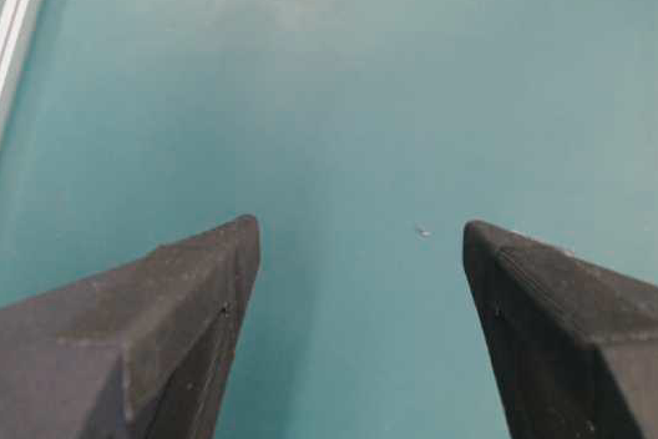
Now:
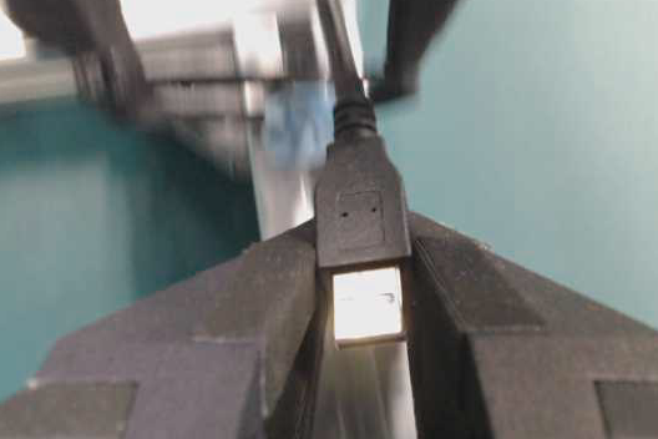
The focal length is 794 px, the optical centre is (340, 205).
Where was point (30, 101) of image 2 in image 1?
out of view
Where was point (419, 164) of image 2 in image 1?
out of view
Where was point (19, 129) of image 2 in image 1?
out of view
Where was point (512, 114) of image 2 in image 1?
out of view
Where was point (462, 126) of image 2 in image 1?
out of view
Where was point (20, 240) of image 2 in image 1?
out of view
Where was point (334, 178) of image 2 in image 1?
out of view
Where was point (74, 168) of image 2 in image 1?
out of view
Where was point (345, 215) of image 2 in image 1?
out of view
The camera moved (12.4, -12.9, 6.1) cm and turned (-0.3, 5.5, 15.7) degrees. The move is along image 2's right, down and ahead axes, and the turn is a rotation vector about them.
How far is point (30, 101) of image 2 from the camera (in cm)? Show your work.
Match in image 1: out of view, so can't triangulate
Depth by eye ≈ 20.9 cm
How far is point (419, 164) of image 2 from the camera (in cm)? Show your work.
Match in image 1: out of view, so can't triangulate
Depth by eye ≈ 21.1 cm
